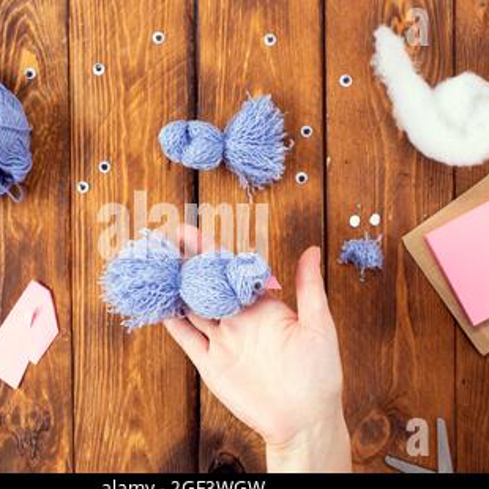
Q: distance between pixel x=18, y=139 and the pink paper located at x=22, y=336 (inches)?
5.9in

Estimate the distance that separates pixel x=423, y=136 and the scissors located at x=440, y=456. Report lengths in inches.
9.4in

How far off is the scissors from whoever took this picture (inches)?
30.7in

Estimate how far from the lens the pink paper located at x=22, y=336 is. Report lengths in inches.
30.9in

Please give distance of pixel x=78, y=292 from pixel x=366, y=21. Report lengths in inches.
11.7in

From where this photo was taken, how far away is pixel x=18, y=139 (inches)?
29.0in

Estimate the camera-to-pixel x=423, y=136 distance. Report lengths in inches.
30.9in

